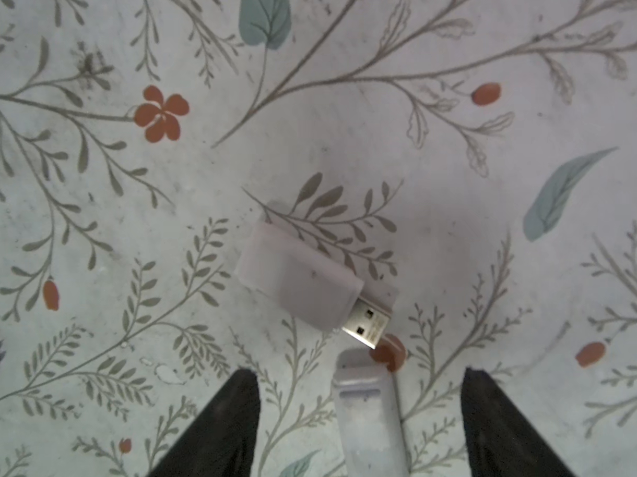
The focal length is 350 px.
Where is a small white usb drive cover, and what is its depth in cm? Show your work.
Pixel: (365, 400)
Edges: (340, 437), (401, 426)
Apparent size = √((401 − 340)² + (437 − 426)²) = 62 px
Real size ≈ 1.9 cm
Depth = focal length × real size / apparent size = 350 × 1.9 / 62 = 10.7 cm
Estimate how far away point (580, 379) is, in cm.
10.5
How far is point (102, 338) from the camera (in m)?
0.13
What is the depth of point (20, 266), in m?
0.13
